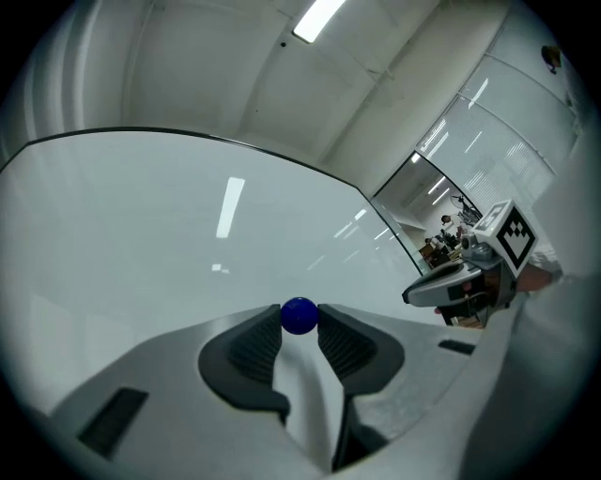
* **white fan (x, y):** Not found
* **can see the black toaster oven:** False
